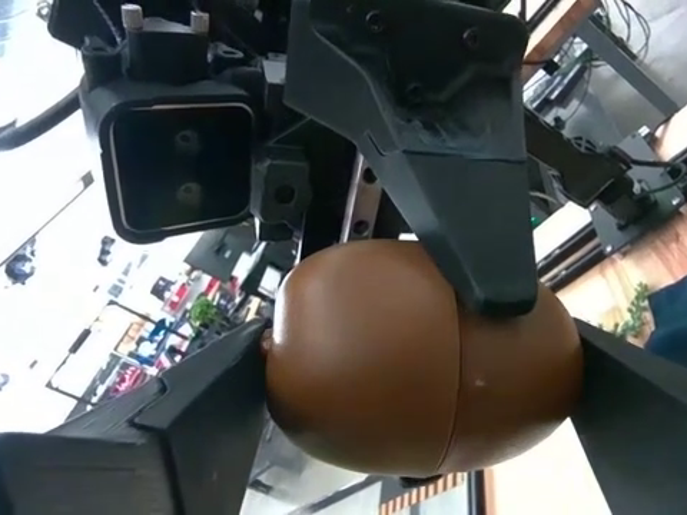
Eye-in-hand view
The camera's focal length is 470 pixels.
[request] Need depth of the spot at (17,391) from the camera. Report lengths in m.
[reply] 4.152
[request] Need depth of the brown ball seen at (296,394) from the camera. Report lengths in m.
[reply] 0.083
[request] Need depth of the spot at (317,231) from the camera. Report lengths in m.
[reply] 0.161
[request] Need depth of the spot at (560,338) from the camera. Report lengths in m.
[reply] 0.083
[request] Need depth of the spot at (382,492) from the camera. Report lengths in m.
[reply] 2.555
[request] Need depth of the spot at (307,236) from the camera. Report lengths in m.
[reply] 0.162
